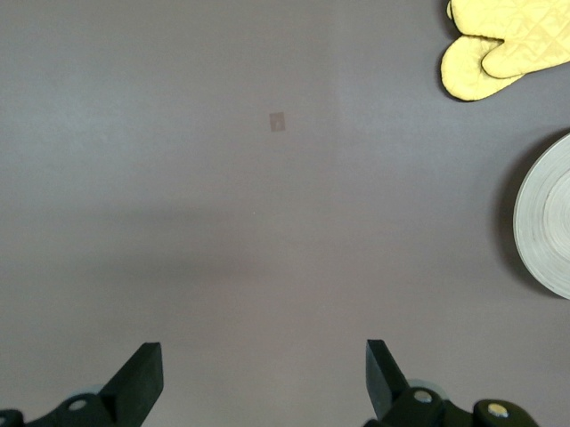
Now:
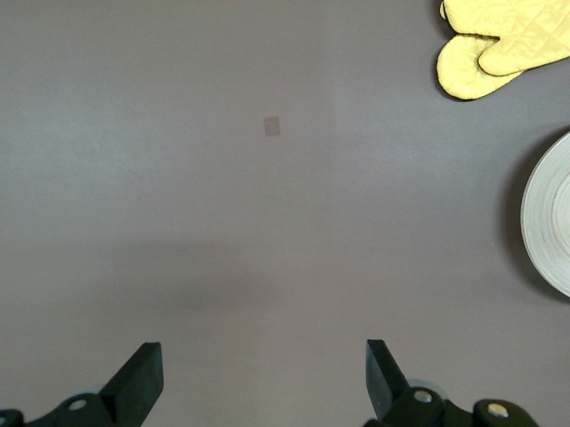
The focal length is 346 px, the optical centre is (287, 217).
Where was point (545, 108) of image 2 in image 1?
[544, 110]
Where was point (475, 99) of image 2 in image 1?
[476, 100]
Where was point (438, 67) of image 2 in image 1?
[442, 67]
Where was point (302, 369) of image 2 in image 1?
[301, 353]
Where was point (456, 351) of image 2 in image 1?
[446, 339]
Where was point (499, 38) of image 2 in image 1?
[503, 41]
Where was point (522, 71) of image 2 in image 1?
[523, 74]
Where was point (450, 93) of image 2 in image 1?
[452, 94]
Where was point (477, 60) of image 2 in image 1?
[481, 61]
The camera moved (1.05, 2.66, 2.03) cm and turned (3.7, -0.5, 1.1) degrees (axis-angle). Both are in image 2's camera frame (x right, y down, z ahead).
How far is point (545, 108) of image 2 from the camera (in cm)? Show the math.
Match in image 1: (544, 110)
Lens distortion: small
With the camera's turn undone = (544, 110) rotated by (-3.7, 0.5, -1.1) degrees = (542, 129)
Parallax in y = 129 − 108 = 21 px
Pixels from centre = 129 − 217 = -88 px
Depth = (focal length × move down − pixels from centre × move ahead) / parallax = (346 × 2.66 − (-88) × 2.03) / 21 = (920.36 − (-178.64)) / 21 = 1099 / 21 = 52.3 cm
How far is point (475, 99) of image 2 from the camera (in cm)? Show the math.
Match in image 1: (476, 100)
Lens distortion: small
With the camera's turn undone = (476, 100) rotated by (-3.7, 0.5, -1.1) degrees = (474, 120)
Parallax in y = 120 − 99 = 21 px
Pixels from centre = 120 − 217 = -97 px
Depth = (focal length × move down − pixels from centre × move ahead) / parallax = (346 × 2.66 − (-97) × 2.03) / 21 = (920.36 − (-196.91)) / 21 = 1117.27 / 21 = 53.2 cm
